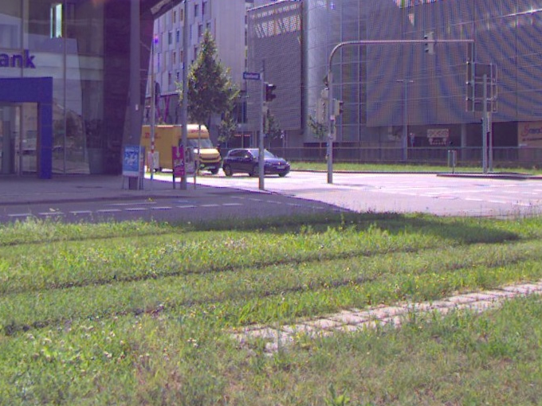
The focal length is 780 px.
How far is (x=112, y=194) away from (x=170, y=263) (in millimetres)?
11154

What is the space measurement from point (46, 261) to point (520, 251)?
578cm

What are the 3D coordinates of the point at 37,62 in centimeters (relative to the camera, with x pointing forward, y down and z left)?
(3303, -588, 1024)

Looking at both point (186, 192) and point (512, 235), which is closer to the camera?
point (512, 235)

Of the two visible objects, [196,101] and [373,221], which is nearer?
[373,221]

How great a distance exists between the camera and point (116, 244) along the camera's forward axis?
9315 millimetres

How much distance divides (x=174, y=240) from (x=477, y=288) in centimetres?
387

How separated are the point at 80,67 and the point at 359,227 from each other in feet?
81.9

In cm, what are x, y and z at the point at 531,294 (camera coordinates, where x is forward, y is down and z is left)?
(750, 77, -228)

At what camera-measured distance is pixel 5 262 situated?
8.50m

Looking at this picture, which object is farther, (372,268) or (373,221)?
(373,221)

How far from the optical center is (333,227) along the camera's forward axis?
11.9 metres

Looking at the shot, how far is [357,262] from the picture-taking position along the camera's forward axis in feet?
29.7

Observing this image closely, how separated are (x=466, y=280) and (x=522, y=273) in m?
0.77

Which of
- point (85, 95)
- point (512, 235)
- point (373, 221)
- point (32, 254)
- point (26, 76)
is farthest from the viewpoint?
point (85, 95)

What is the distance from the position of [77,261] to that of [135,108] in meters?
14.8

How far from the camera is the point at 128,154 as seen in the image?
73.8ft

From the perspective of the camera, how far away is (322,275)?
26.6ft

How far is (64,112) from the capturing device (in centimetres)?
3845

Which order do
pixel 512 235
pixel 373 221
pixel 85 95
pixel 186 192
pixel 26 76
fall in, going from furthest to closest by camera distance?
pixel 85 95, pixel 26 76, pixel 186 192, pixel 373 221, pixel 512 235

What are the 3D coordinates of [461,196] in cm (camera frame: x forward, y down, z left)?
(2206, -22, -500)

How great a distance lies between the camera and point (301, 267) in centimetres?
864

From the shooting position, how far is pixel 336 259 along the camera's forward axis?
9.30m
